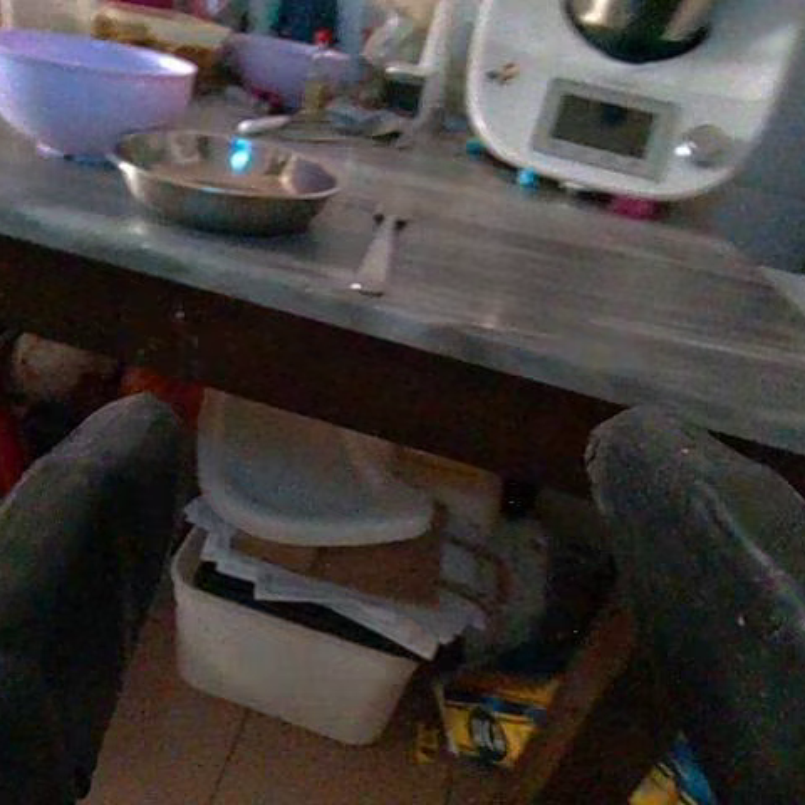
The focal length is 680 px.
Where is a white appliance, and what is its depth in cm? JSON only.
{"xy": [664, 129], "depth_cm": 64.9}
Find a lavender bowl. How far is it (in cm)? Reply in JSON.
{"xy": [72, 93], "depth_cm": 39.1}
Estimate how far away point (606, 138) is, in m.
0.662
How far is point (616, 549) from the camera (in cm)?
9.3
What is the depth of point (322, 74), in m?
0.756
